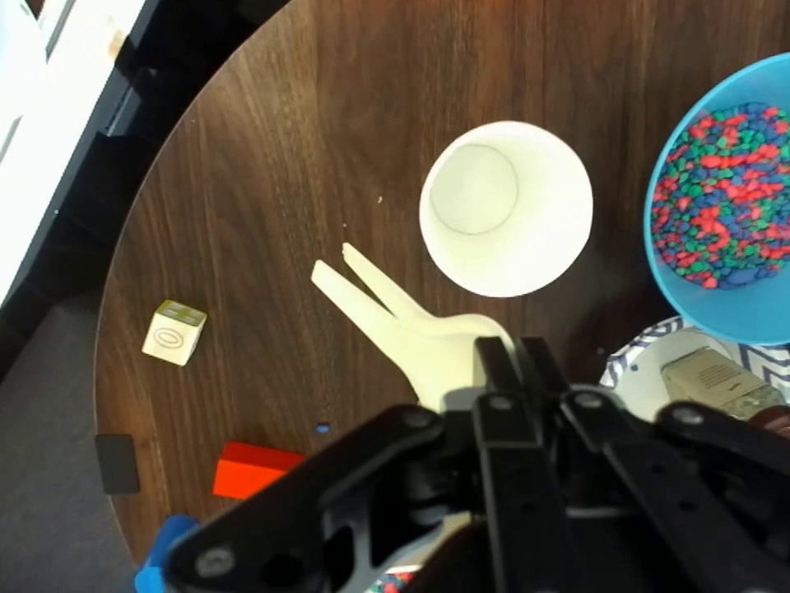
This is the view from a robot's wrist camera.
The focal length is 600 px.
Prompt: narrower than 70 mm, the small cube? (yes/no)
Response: yes

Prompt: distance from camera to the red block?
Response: 443 mm

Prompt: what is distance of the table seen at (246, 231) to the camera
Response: 417 mm

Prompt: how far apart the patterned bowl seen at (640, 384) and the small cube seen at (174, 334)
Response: 340 mm

